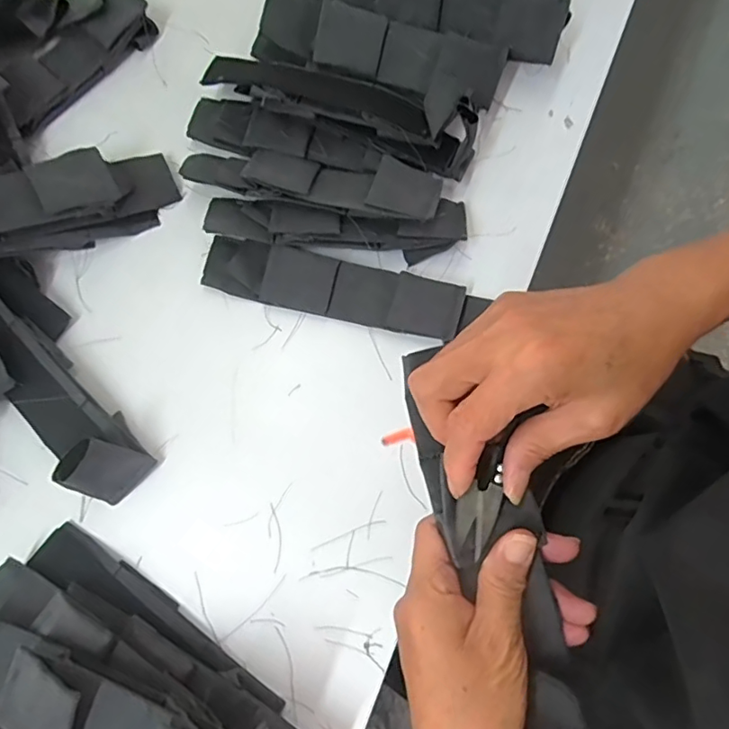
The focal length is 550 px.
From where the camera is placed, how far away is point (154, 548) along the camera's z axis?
39.4cm

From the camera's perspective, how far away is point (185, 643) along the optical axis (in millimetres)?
364

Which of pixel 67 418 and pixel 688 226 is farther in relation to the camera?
pixel 688 226

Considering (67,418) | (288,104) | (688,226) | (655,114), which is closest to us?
(67,418)

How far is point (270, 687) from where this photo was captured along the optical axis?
37.3 centimetres

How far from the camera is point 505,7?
1.419 ft

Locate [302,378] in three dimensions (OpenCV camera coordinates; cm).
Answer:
(-4.7, 1.1, 41.8)

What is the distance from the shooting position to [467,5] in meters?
0.442

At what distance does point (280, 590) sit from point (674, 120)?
157.3cm

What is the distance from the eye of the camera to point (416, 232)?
414 millimetres

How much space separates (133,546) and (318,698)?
0.166 metres

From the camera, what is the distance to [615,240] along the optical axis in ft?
4.070

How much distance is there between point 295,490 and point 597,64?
1.439 ft

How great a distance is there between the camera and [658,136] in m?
1.357

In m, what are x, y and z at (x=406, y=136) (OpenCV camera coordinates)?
(0.032, -0.177, 0.427)

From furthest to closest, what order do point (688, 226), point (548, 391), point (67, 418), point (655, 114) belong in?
point (655, 114) > point (688, 226) > point (67, 418) > point (548, 391)

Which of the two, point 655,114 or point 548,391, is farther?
point 655,114

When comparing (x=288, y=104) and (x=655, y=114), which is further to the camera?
(x=655, y=114)

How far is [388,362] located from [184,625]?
232 mm

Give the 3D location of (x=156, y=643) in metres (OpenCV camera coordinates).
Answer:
(-0.133, 0.178, 0.351)

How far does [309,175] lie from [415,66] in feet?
0.420

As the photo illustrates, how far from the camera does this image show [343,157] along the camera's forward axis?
444 mm

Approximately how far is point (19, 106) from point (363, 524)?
0.437m
